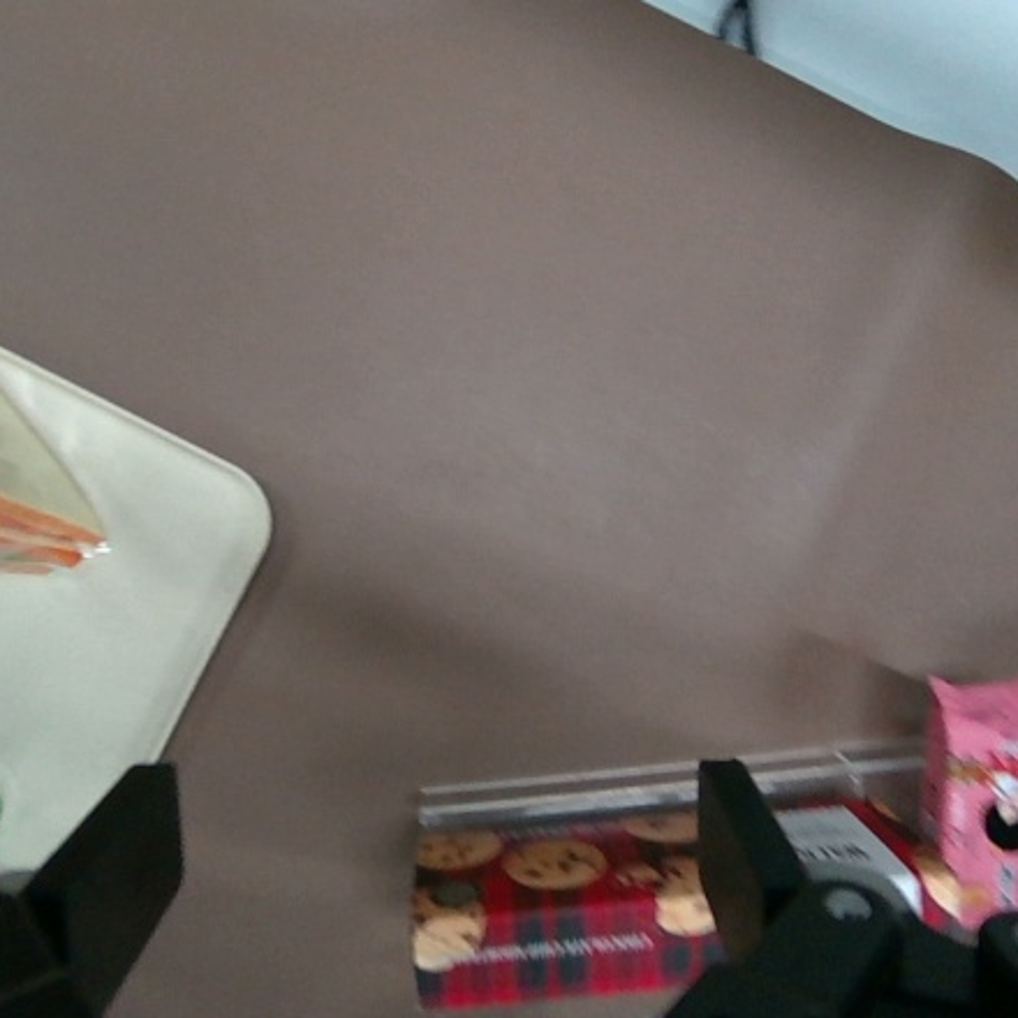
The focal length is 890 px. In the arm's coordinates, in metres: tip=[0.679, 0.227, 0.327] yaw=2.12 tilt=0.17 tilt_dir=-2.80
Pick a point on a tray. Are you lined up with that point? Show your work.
Tray: pixel (98, 648)
Where the gripper would land: (470, 582)
Offset right in the image ≈ -0.201 m
Offset up in the image ≈ -0.030 m
Image right, in the arm's axes = (cos(yaw), sin(yaw)) = (cos(2.12), sin(2.12)) = (-0.522, 0.853)
Image up, in the arm's axes = (-sin(yaw), cos(yaw)) = (-0.853, -0.522)
Move = offset right × image right + offset up × image up = -0.201 × (-0.522, 0.853) + (-0.030) × (-0.853, -0.522) = (0.131, -0.156) m
Target = tip + move = (0.679, 0.227) + (0.131, -0.156) = (0.810, 0.071) m
Length of the move = √(0.131² + (-0.156)²) = 0.204 m
Lined up (within 0.02 m)? 0.204 ≥ 0.02, so no
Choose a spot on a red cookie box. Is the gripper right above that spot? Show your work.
Red cookie box: pixel (607, 915)
Where the gripper would land: (470, 582)
Offset right in the image ≈ 0.057 m
Offset up in the image ≈ -0.131 m
Image right, in the arm's axes = (cos(yaw), sin(yaw)) = (cos(2.12), sin(2.12)) = (-0.522, 0.853)
Image up, in the arm's axes = (-sin(yaw), cos(yaw)) = (-0.853, -0.522)
Move = offset right × image right + offset up × image up = 0.057 × (-0.522, 0.853) + (-0.131) × (-0.853, -0.522) = (0.082, 0.117) m
Target = tip + move = (0.679, 0.227) + (0.082, 0.117) = (0.761, 0.344) m
Length of the move = √(0.082² + 0.117²) = 0.143 m
Lined up (within 0.02 m)? 0.143 ≥ 0.02, so no
